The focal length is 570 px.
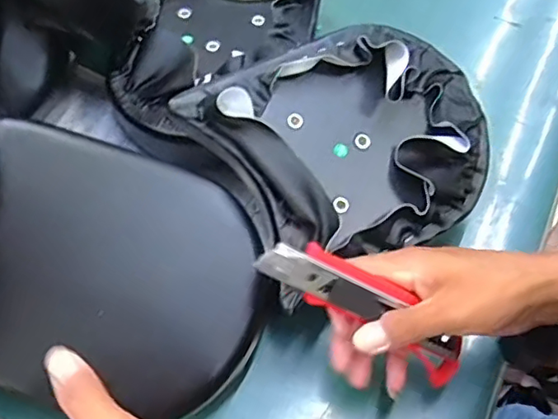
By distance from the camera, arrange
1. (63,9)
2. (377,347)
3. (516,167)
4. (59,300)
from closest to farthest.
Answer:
1. (377,347)
2. (59,300)
3. (63,9)
4. (516,167)

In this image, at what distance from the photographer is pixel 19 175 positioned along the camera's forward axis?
390 mm

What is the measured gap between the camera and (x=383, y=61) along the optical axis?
433mm

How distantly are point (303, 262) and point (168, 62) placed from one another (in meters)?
0.257

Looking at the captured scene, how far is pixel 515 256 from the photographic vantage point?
334mm

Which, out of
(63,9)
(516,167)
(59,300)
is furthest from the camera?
(516,167)

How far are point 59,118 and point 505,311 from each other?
0.423 metres

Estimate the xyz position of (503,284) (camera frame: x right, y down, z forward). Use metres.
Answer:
(0.125, 0.042, 0.320)

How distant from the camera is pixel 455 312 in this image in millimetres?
320

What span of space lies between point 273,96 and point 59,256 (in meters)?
0.186

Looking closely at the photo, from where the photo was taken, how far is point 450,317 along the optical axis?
0.321 meters

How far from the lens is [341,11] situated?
637 millimetres

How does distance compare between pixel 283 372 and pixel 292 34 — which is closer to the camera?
pixel 283 372

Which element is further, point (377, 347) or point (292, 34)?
point (292, 34)

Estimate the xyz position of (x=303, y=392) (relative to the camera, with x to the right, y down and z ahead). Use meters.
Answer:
(0.018, 0.129, 0.405)

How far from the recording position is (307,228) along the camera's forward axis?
1.306 feet

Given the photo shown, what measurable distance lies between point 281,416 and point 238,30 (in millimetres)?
336

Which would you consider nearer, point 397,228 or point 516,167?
point 397,228

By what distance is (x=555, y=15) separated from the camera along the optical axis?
601mm

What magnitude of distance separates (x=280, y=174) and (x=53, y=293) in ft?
0.560

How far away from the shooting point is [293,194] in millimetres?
392

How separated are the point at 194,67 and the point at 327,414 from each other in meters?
0.294

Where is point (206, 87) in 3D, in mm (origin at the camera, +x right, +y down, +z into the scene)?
(-52, -87, 411)
